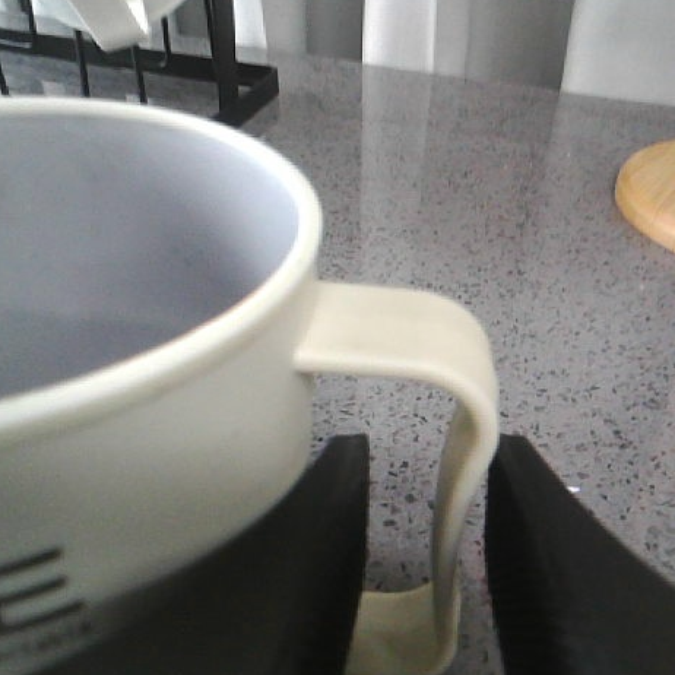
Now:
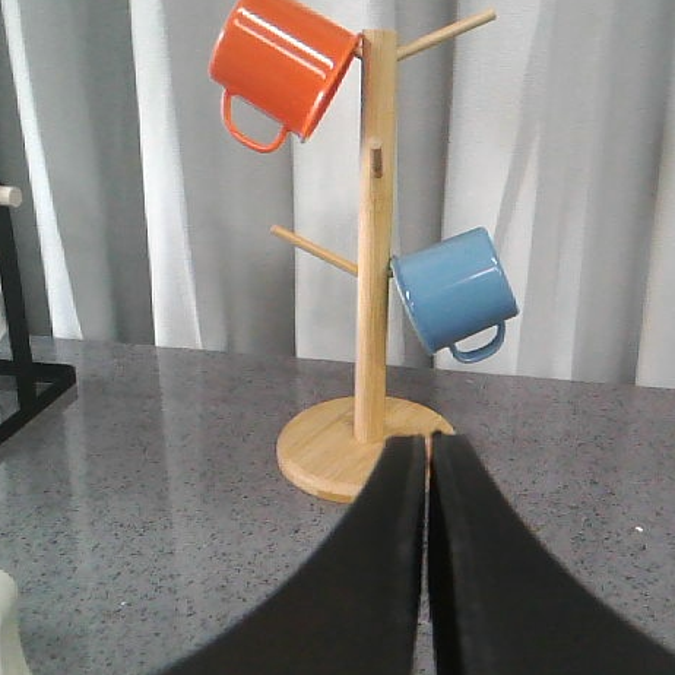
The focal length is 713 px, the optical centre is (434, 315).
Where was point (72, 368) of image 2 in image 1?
[275, 74]
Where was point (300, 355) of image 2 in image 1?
[572, 90]
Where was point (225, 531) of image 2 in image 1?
[604, 310]
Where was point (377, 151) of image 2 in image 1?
out of view
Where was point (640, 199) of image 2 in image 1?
out of view
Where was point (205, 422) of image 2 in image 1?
[486, 158]
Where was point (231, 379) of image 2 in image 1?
[494, 109]
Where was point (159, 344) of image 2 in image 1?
[372, 62]
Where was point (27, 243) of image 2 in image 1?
out of view
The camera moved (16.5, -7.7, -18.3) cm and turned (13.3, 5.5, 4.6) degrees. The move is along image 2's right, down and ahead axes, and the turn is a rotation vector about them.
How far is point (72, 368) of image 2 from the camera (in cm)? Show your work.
Same point in image 1: (275, 74)
Lens distortion: small
Without the rotation = (275, 74) rotated by (-13.3, -5.5, -4.6) degrees = (198, 260)
Shift in x = 198 - 72 = 126 px
Pixels from centre = 198 - 434 = -236 px
Depth = (focal length * move right - pixels from centre * move ahead) / shift = (713 * 16.5 - (-236) * (-18.3)) / 126 = (11764.5 - 4318.8) / 126 = 7445.7 / 126 = 59.1 cm
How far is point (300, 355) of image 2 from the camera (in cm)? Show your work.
Same point in image 1: (572, 90)
Lens distortion: small
Without the rotation = (572, 90) rotated by (-13.3, -5.5, -4.6) degrees = (486, 257)
Shift in x = 486 - 300 = 186 px
Pixels from centre = 486 - 434 = 52 px
Depth = (focal length * move right - pixels from centre * move ahead) / shift = (713 * 16.5 - 52 * (-18.3)) / 186 = (11764.5 - (-951.6)) / 186 = 12716.1 / 186 = 68.4 cm
